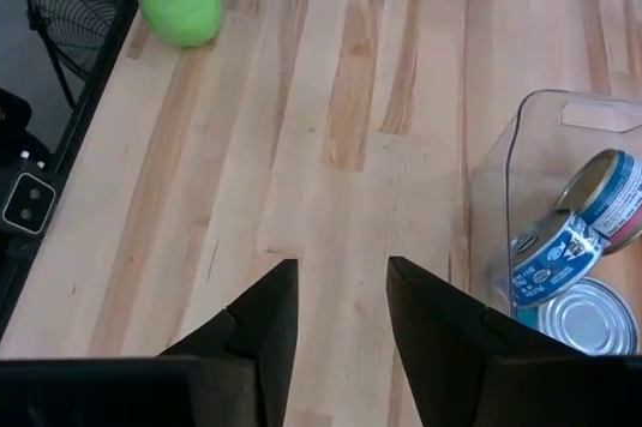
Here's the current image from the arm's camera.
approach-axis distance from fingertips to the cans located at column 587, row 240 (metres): 0.155
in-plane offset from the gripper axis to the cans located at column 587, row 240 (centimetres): right by 18.4, down by 5.8
